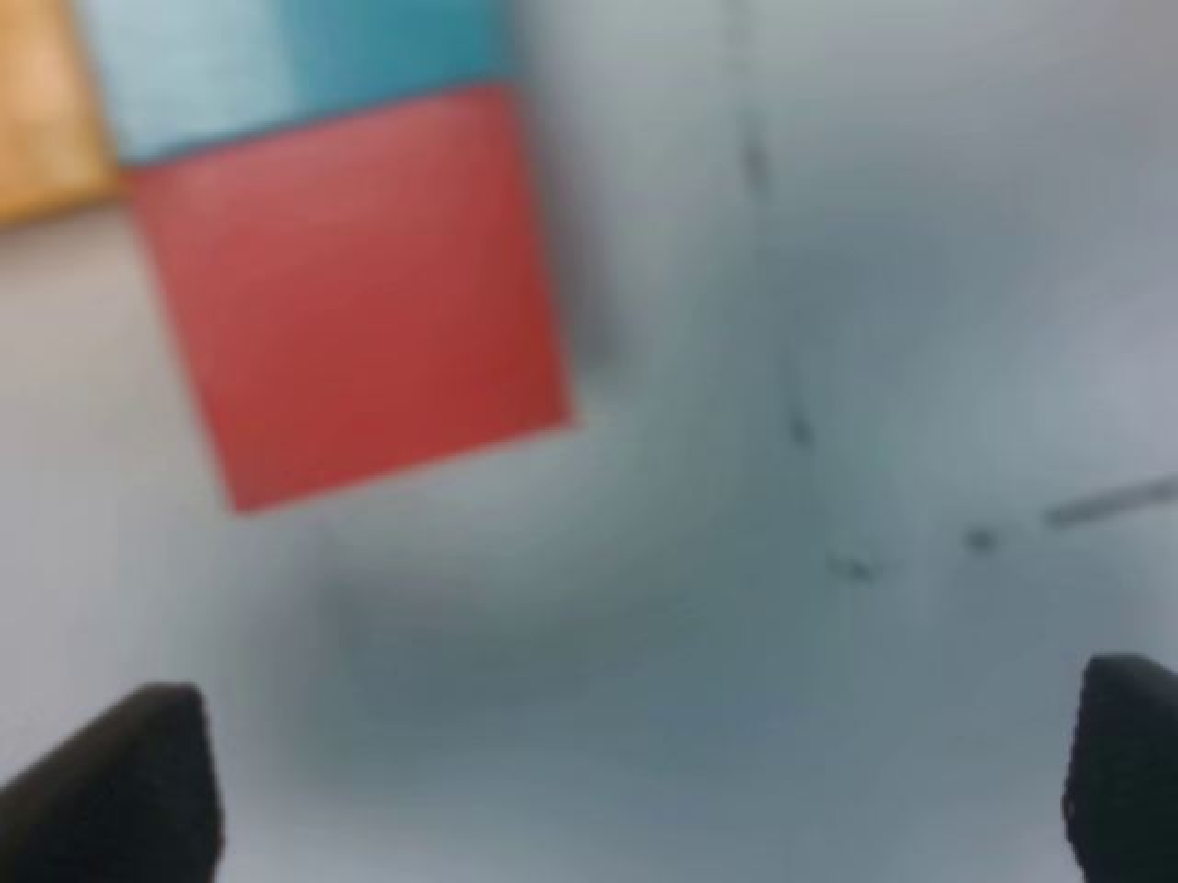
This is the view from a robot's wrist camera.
- Tell me how far into the scene the orange block at <56, 157> sits, measured from the camera. Tell me briefly.
- It's about 12 cm away.
- Ignore everything else; how wide is the red block at <350, 262>? Tell me briefly.
- 4 cm
